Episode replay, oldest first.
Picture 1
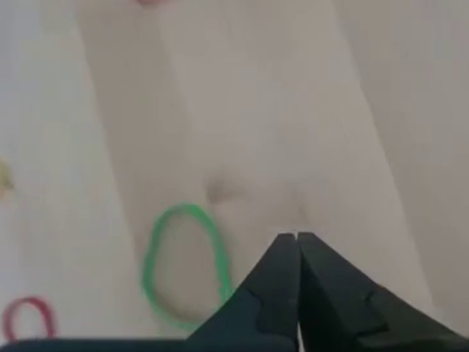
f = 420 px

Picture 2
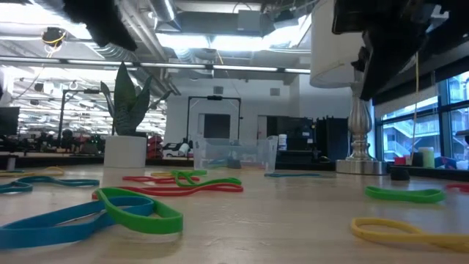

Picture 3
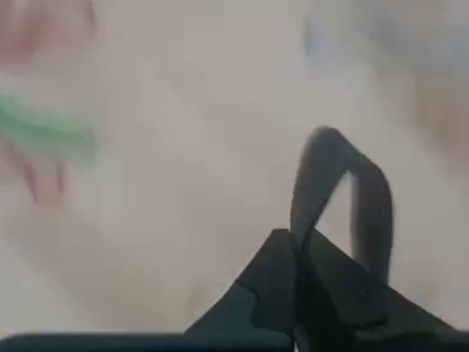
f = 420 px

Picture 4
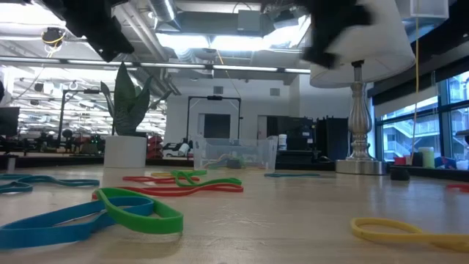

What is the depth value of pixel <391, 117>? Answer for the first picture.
0.215 meters
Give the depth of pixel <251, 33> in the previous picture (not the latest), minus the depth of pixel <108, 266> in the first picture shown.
0.056 meters
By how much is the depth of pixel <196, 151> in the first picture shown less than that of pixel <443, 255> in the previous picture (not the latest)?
0.052 meters
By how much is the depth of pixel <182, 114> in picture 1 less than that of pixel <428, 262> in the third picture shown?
0.048 meters
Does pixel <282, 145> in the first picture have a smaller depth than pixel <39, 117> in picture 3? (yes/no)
yes
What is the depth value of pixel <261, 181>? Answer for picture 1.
0.221 meters
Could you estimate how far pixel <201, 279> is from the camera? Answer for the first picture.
0.220 meters
